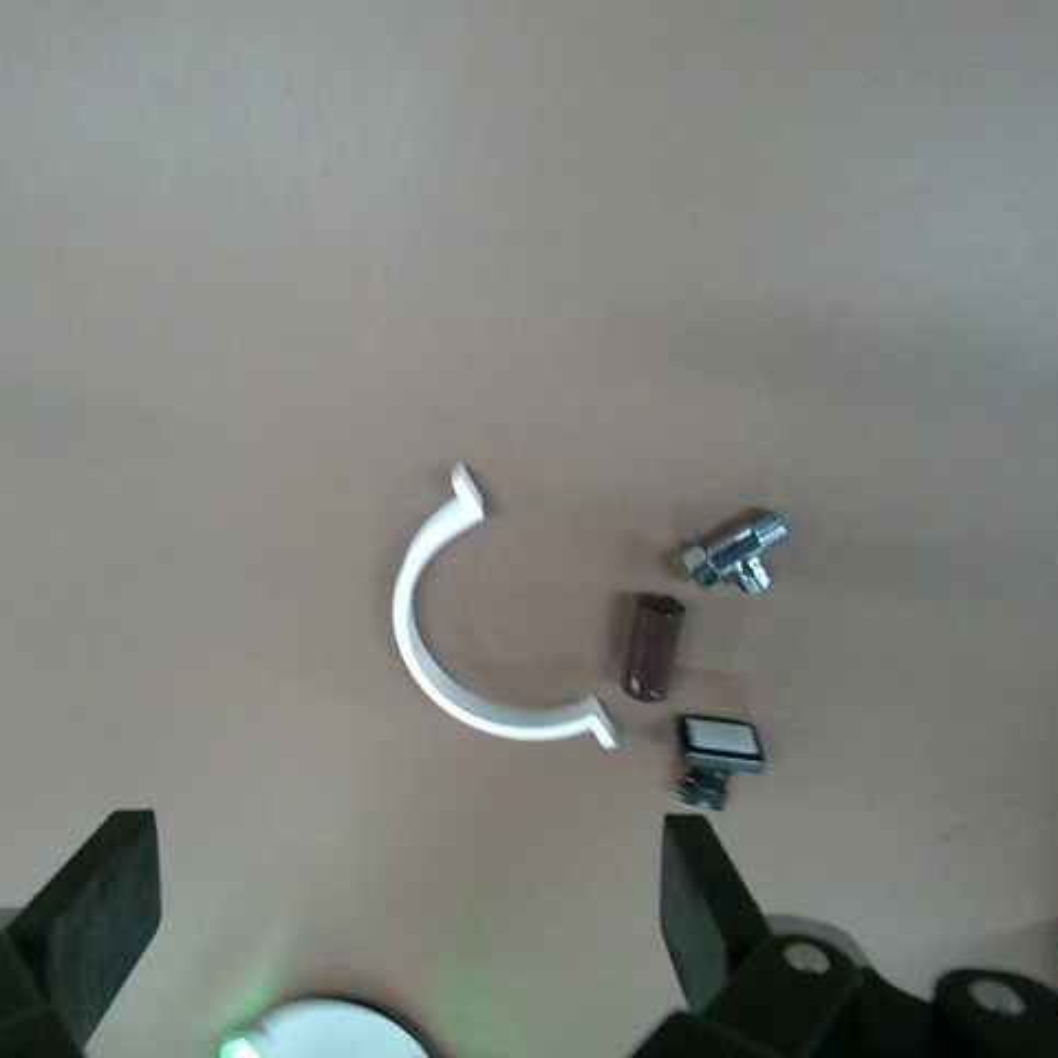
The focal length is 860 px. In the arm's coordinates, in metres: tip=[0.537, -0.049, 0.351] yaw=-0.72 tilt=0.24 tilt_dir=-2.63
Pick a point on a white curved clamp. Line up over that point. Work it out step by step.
White curved clamp: pixel (428, 668)
Spot straight below the gripper: (493, 454)
Gap right in the image ≈ -0.042 m
Gap up in the image ≈ -0.135 m
Image right, in the arm's axes = (cos(yaw), sin(yaw)) = (cos(-0.72), sin(-0.72)) = (0.752, -0.659)
Image up, in the arm's axes = (-sin(yaw), cos(yaw)) = (0.659, 0.752)
Move = gap right * image right + gap up * image up = -0.042 * (0.752, -0.659) + (-0.135) * (0.659, 0.752) = (-0.121, -0.074) m
New position = tip + move = (0.537, -0.049) + (-0.121, -0.074) = (0.416, -0.123) m
Distance to move = sqrt((-0.121)^2 + (-0.074)^2) = 0.142 m
Lined up already (within 0.02 m)? 0.142 >= 0.02, so no
